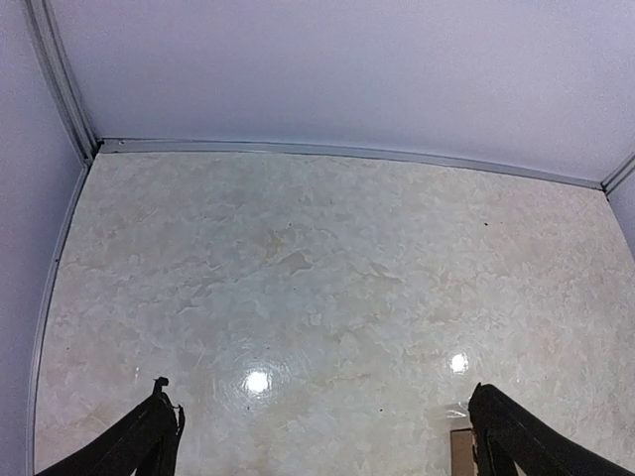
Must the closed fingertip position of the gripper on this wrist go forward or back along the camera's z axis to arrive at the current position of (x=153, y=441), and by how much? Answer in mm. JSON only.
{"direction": "back", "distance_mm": 17}

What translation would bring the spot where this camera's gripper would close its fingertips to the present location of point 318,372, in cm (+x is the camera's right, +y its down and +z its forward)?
(-0.1, 10.3, 28.9)

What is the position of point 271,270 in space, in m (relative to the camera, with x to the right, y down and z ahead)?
(-0.059, 0.040, 0.441)

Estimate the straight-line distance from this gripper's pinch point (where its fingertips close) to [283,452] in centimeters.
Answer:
30.0

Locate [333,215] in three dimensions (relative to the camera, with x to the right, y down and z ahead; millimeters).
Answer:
(22, -33, 498)

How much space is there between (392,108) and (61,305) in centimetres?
55.9

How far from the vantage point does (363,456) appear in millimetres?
339

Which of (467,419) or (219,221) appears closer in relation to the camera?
(467,419)

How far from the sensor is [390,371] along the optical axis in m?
0.396

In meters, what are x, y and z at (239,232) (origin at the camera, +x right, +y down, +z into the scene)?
(-0.105, -0.008, 0.462)

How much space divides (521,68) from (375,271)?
39.5 centimetres

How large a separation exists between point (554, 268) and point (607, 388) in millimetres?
241

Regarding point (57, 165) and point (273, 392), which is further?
point (57, 165)

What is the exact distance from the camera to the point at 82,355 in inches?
13.38

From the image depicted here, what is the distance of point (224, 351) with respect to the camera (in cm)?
37.9

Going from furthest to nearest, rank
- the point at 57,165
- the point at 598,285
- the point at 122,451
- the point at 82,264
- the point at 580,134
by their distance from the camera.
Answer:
the point at 580,134
the point at 598,285
the point at 57,165
the point at 82,264
the point at 122,451

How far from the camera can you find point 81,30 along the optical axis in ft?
1.102

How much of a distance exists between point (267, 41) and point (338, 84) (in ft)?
0.408

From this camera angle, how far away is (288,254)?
0.456 m

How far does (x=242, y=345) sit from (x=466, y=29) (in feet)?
1.650

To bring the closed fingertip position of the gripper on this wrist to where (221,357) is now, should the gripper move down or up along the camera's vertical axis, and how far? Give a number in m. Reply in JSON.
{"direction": "down", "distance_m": 0.085}

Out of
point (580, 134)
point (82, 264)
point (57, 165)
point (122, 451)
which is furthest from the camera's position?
point (580, 134)

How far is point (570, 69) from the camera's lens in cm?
43.1

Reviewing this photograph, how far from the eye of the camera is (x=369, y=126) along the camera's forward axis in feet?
1.811

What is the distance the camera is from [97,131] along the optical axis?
0.499 m

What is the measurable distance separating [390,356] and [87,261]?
414 millimetres

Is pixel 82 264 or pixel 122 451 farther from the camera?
pixel 82 264
